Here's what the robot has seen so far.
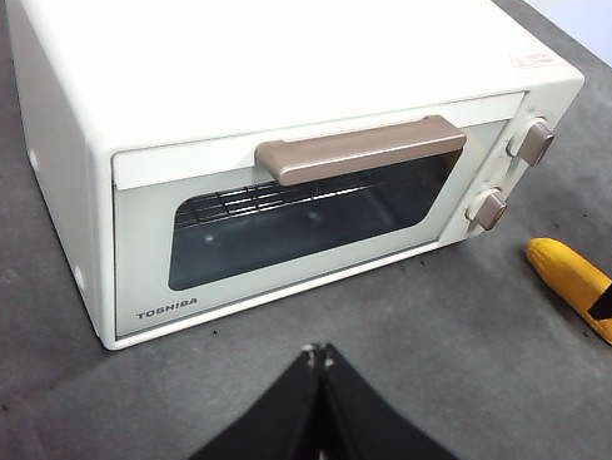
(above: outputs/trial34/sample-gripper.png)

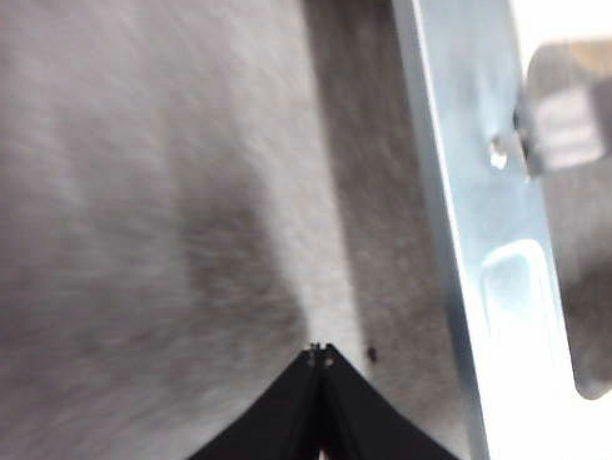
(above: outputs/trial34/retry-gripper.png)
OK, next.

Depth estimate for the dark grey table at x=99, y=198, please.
Roughly 12.7 centimetres.

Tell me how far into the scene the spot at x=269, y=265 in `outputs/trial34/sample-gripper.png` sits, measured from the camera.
Roughly 40.8 centimetres.

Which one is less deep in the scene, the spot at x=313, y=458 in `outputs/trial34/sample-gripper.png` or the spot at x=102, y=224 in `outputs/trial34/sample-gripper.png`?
The spot at x=313, y=458 in `outputs/trial34/sample-gripper.png`.

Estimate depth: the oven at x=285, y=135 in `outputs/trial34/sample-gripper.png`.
Roughly 30.7 centimetres.

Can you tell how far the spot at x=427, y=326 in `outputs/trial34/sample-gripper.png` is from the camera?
Roughly 49.1 centimetres.

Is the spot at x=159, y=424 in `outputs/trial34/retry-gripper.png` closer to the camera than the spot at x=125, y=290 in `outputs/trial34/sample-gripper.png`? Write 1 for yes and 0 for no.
1

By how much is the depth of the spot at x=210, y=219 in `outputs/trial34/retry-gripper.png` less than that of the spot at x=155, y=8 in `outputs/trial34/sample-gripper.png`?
20.4 centimetres.

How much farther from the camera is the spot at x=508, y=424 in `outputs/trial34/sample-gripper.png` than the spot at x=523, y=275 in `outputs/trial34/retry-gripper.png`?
29.0 centimetres.

